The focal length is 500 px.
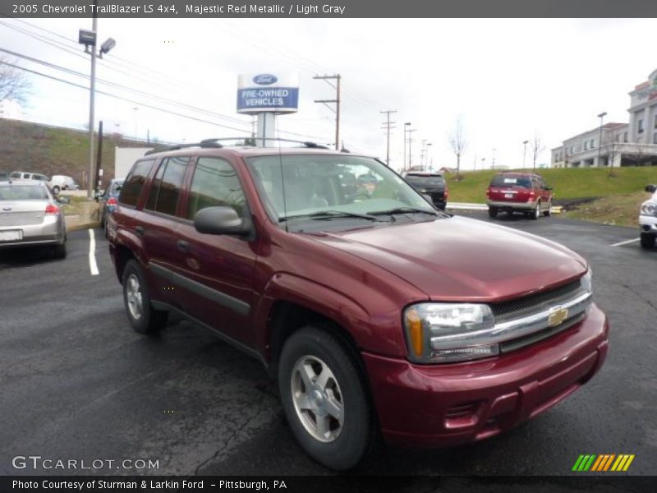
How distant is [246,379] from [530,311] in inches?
90.1

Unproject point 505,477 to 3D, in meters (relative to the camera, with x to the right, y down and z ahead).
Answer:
(0.94, 1.22, 2.62)

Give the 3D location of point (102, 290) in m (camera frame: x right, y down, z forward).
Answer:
(-3.22, 0.62, 7.05)

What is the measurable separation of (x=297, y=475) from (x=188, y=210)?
7.29ft

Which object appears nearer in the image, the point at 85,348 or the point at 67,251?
the point at 85,348

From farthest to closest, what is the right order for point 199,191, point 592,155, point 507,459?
point 592,155 → point 199,191 → point 507,459

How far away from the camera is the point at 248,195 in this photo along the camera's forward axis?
3.33 m

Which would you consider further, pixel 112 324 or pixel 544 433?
pixel 112 324

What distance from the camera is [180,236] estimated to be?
155 inches

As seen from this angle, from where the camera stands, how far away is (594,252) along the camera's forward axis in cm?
1058

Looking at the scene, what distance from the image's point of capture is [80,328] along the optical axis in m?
5.27

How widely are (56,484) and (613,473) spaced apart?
296 cm

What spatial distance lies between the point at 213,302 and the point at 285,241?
0.93m

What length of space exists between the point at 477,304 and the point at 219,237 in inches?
74.2

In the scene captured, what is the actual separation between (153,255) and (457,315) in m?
3.01

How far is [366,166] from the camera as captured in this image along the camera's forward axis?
4230 millimetres

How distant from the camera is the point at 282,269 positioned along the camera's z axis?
2.87 meters

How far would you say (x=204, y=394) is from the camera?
143 inches

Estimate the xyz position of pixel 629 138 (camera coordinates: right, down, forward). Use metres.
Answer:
(43.31, -15.54, 71.38)

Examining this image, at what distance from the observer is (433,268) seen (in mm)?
2496

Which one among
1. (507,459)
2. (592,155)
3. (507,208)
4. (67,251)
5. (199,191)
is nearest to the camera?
(507,459)

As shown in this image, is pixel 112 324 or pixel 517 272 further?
pixel 112 324

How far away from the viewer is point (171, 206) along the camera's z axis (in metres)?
4.25
